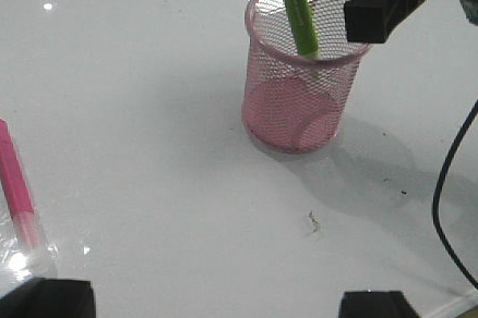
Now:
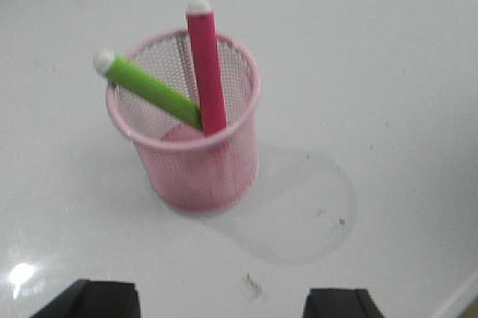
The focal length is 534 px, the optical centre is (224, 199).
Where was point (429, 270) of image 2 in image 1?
[474, 251]
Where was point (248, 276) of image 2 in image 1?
[310, 214]
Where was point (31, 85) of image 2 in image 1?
[152, 18]
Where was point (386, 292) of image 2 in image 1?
[432, 258]
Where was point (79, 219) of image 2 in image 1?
[169, 130]
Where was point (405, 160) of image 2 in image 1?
[470, 159]
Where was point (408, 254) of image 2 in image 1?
[458, 233]
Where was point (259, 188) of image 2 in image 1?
[334, 148]
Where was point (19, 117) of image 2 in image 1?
[136, 39]
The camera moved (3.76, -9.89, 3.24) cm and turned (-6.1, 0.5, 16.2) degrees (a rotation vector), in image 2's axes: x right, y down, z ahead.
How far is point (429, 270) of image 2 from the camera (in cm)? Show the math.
Match in image 1: (474, 251)
Lens distortion: small
Corrected for the turn = (474, 251) rotated by (6.1, -0.5, -16.2) degrees = (466, 124)
Disparity in y = 124 − 270 = -146 px
Pixels from centre = 124 − 199 = -75 px
Depth = (focal length × move down − pixels from centre × move ahead) ÷ disparity = (534 × (-9.89) − (-75) × 3.24) ÷ (-146) = (-5281.26 − (-243)) ÷ (-146) = -5038.26 ÷ (-146) = 34.5 cm
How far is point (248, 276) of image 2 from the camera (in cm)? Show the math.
Match in image 1: (310, 214)
Lens distortion: small
Corrected for the turn = (310, 214) rotated by (6.1, -0.5, -16.2) degrees = (298, 134)
Disparity in y = 134 − 276 = -142 px
Pixels from centre = 134 − 199 = -65 px
Depth = (focal length × move down − pixels from centre × move ahead) ÷ disparity = (534 × (-9.89) − (-65) × 3.24) ÷ (-142) = (-5281.26 − (-210.6)) ÷ (-142) = -5070.66 ÷ (-142) = 35.7 cm
